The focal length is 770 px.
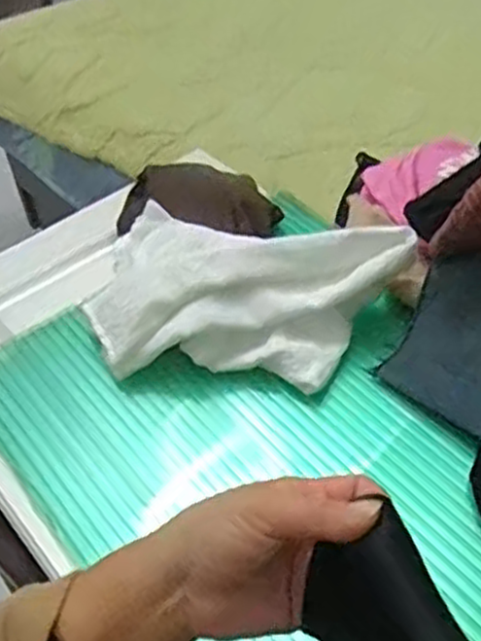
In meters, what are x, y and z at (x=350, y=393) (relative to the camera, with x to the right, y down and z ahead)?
(0.098, 0.065, 0.694)

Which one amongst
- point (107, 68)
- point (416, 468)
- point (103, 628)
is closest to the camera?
point (103, 628)

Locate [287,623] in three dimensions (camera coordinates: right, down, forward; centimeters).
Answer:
(2.3, 15.3, 39.5)

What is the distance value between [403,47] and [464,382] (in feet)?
2.32

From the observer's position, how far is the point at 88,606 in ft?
1.25

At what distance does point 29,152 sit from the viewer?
1.24m

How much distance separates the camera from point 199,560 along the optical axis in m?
0.38

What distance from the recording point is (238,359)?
701mm

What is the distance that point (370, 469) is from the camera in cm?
66.6

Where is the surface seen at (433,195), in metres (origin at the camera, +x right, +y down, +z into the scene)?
(0.197, -0.127, 0.786)

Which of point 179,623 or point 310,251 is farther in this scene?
point 310,251

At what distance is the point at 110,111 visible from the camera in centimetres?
112.5

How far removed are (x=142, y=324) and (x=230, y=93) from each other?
1.756 feet

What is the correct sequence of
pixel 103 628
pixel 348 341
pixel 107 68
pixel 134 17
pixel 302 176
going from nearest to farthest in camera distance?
pixel 103 628, pixel 348 341, pixel 302 176, pixel 107 68, pixel 134 17

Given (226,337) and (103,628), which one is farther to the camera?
(226,337)

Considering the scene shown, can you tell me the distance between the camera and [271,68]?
3.764ft

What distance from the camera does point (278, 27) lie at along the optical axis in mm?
1220

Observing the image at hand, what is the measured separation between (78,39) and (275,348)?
748 mm

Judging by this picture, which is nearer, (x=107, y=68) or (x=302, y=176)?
(x=302, y=176)

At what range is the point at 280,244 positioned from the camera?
70.2 centimetres

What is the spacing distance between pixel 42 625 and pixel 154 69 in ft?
3.06

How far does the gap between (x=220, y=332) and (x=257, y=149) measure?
39.9 centimetres

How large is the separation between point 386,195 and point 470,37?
470 millimetres
